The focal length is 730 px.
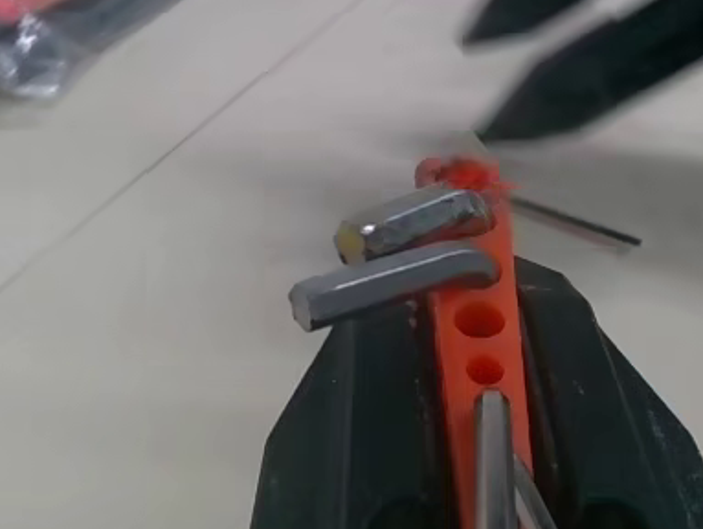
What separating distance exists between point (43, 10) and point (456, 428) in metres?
0.35

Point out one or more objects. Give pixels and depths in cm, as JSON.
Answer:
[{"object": "hex key holder", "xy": [483, 364], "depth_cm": 7.0}]

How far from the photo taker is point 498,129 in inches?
8.67

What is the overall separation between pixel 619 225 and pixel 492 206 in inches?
7.45

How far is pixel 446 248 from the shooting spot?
0.07 meters

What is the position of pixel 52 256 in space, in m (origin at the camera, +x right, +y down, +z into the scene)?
(-0.110, -0.003, 0.270)

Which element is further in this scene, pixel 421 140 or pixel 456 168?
pixel 421 140

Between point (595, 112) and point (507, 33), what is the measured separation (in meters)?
0.07

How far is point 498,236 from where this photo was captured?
8.0cm

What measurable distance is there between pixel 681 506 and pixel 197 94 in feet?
1.08

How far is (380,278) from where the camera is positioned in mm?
73

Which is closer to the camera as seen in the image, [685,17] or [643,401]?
[643,401]

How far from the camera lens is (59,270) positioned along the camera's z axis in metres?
0.26

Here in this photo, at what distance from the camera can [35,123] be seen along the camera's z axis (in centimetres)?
34.3

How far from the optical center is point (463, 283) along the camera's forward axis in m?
0.07

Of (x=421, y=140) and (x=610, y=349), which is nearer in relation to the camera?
(x=610, y=349)

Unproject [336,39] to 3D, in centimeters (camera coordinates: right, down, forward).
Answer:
(-0.8, -12.3, 39.0)

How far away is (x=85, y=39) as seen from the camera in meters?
0.38
